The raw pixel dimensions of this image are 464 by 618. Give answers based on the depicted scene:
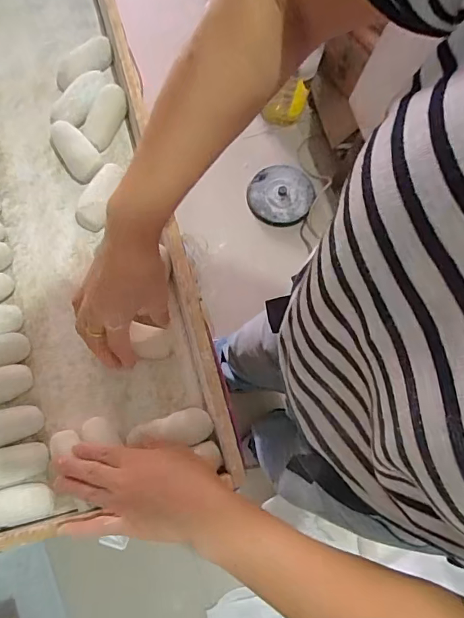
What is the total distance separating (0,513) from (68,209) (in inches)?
14.07

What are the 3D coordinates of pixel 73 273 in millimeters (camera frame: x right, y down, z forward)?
(-194, -40, 509)

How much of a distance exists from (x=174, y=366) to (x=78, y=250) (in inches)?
7.35

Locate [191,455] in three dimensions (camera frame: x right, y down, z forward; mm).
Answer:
(-37, 131, 365)

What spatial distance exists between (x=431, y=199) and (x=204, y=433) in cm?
31.2

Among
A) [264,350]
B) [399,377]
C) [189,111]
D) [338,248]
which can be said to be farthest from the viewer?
[264,350]

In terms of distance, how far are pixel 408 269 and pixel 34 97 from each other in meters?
0.557

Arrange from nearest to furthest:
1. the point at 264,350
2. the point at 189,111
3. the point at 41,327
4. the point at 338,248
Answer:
1. the point at 338,248
2. the point at 189,111
3. the point at 41,327
4. the point at 264,350

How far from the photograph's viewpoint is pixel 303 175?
148.9 cm

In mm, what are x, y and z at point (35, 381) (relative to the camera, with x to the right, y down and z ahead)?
(-224, 83, 458)

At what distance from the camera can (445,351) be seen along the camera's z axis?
21.4 centimetres

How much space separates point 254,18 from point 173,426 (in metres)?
0.345

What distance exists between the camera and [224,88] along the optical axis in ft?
1.102

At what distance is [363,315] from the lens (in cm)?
25.6

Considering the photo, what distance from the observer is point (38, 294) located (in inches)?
19.28

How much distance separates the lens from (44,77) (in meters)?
0.591

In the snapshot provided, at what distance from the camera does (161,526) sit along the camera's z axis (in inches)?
13.09

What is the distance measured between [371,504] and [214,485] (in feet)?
0.403

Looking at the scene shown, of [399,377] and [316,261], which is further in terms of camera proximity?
[316,261]

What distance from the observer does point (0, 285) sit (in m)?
0.469

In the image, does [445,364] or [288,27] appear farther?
[288,27]

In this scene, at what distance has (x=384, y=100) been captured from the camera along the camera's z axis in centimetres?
113.4
